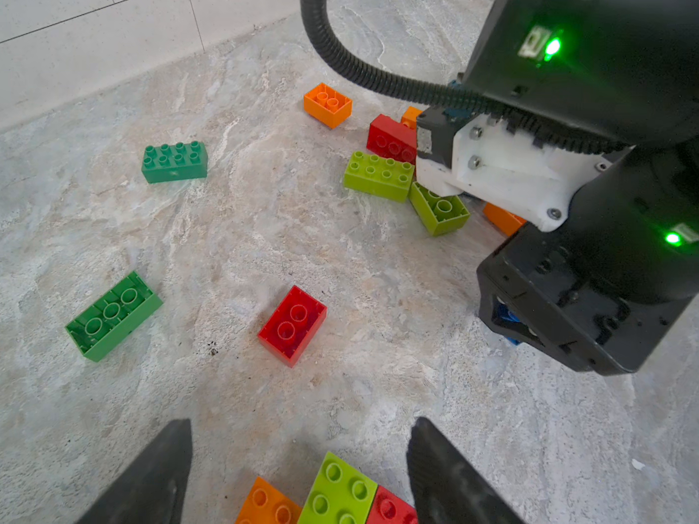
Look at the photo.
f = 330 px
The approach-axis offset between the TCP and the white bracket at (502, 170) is 10.1 cm.
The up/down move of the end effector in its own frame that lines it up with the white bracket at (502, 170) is 4.2 cm up.
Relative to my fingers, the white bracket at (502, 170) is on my right.
